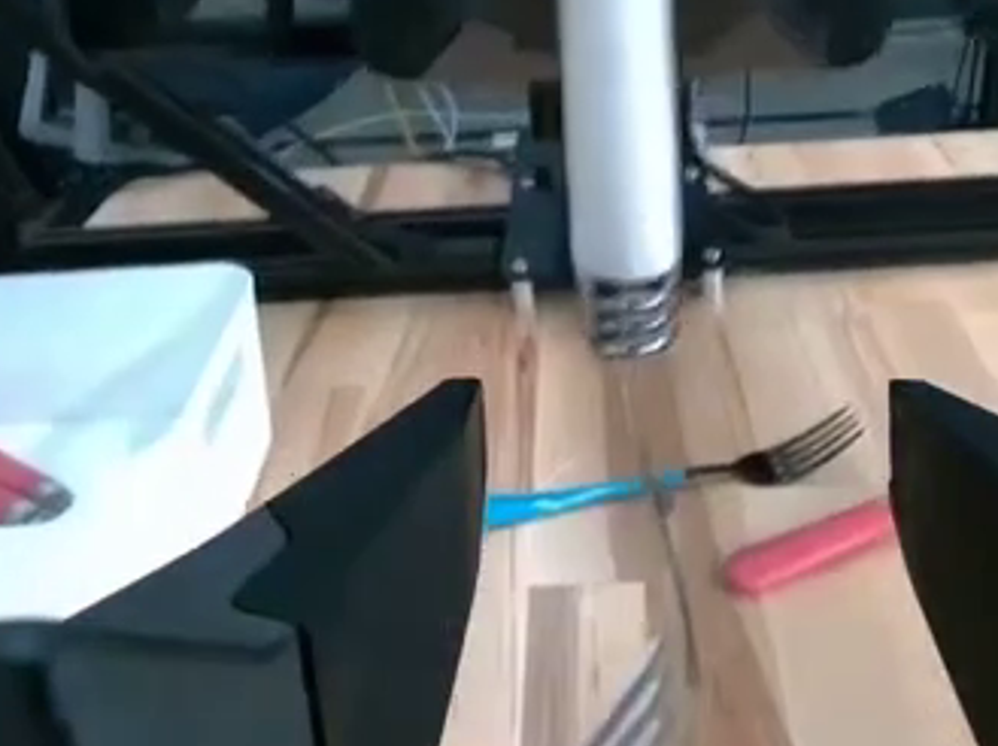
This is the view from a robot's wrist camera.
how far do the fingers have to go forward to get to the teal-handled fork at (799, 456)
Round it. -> 11 inches.
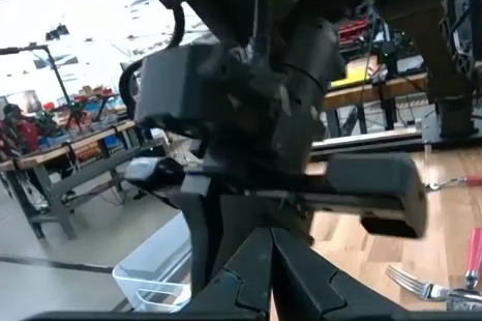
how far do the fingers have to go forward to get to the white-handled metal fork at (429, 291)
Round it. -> 7 inches.
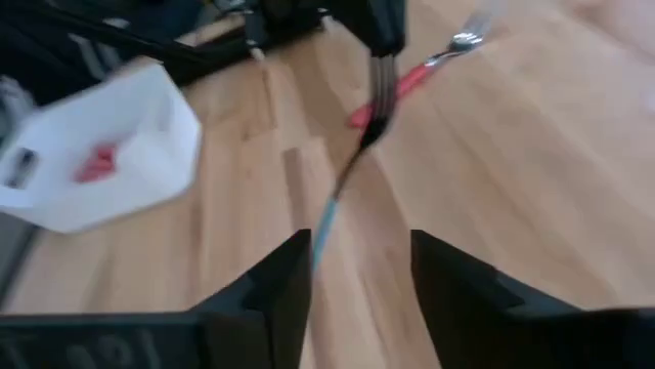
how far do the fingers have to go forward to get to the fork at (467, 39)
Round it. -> 11 inches.
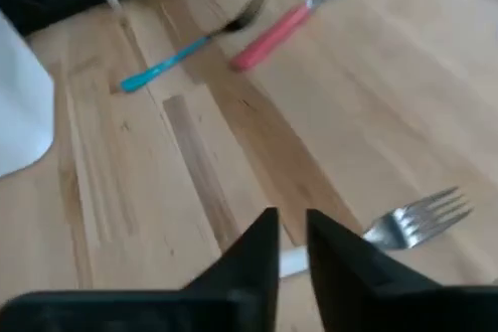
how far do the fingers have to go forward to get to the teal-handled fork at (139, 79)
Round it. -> 9 inches.
